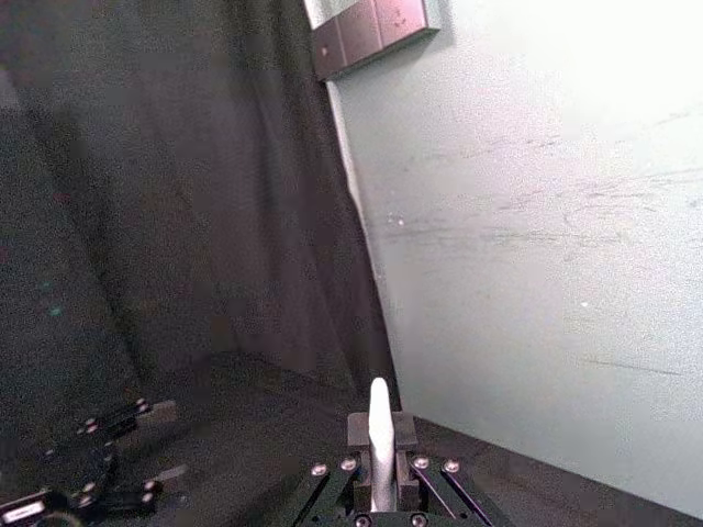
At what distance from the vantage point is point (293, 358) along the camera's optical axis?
0.872 meters

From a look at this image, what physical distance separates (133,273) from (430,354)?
57.4 cm

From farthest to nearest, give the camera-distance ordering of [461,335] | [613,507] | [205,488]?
[461,335], [205,488], [613,507]

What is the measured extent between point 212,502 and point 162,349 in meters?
0.354

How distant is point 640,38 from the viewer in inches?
18.94

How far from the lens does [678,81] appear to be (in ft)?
1.544

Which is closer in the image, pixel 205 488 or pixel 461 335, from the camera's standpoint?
pixel 205 488

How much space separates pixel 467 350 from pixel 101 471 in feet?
2.071

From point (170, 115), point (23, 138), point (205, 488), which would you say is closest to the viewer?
point (205, 488)

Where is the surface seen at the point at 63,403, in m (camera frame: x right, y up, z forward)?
(-0.458, -0.222, 0.681)

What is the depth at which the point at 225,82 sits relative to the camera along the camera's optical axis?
2.464 feet

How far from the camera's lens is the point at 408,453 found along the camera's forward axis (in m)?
0.137

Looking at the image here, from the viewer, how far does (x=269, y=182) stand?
0.808 metres

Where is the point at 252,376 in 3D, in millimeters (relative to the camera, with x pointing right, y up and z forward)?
(-152, -172, 664)

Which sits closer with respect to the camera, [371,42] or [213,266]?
[371,42]

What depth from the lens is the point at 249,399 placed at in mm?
615

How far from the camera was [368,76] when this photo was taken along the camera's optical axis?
2.463 ft

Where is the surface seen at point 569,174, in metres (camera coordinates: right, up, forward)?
(0.294, 0.121, 0.579)

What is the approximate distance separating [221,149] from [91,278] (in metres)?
0.301

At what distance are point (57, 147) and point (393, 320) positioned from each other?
67.0 centimetres

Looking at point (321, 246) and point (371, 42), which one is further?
point (321, 246)

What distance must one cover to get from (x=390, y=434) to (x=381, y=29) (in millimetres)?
674

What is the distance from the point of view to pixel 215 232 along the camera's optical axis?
77.7 cm
